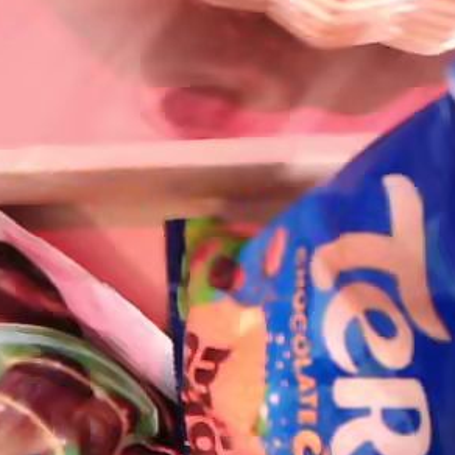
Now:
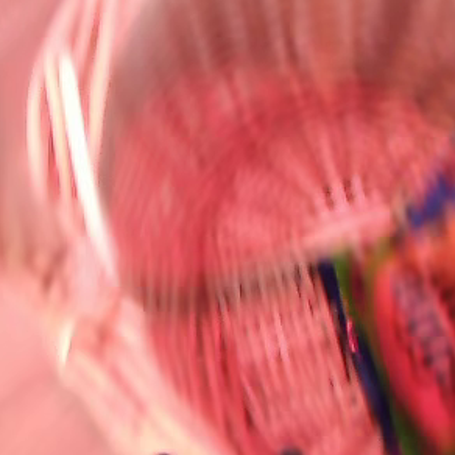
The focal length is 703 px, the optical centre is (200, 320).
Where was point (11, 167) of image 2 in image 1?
out of view
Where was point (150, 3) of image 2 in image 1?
out of view
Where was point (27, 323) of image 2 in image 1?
out of view
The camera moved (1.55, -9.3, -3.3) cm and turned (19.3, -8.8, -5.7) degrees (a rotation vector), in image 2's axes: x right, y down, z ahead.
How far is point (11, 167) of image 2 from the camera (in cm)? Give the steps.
Match in image 1: out of view, so can't triangulate
Depth by eye ≈ 32.7 cm
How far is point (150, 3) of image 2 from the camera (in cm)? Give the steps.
Match in image 1: out of view, so can't triangulate
Depth by eye ≈ 19.4 cm
